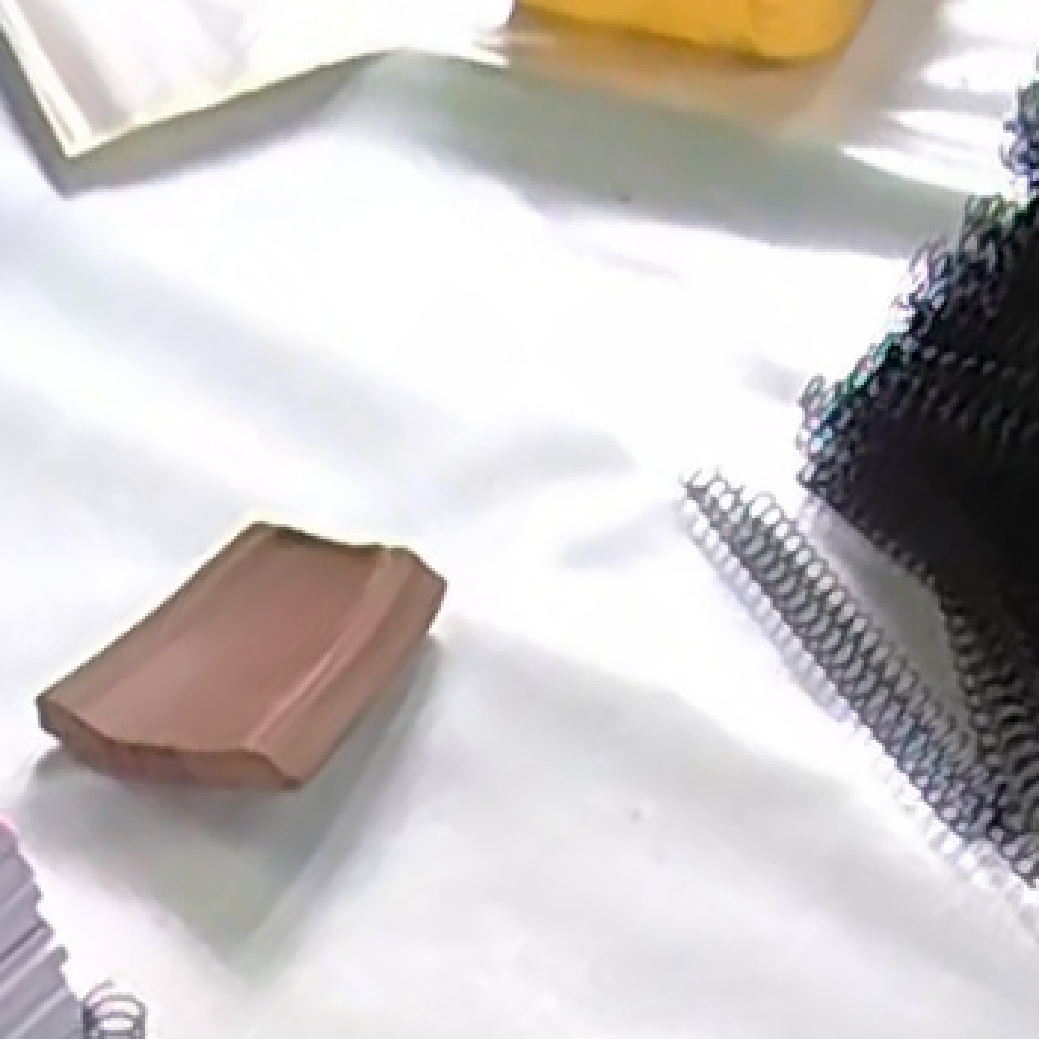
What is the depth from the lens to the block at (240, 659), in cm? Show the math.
Edge pixels: (120, 779), (403, 547)
Real size across the line of sight: about 10.2 cm
Size in the image = sqrt((403 - 120)^2 + (779 - 547)^2) = 366 px
Focal length: about 1900 px
Depth = focal length * real size / size in the image = 1900 * 10.2 / 366 = 53.0 cm
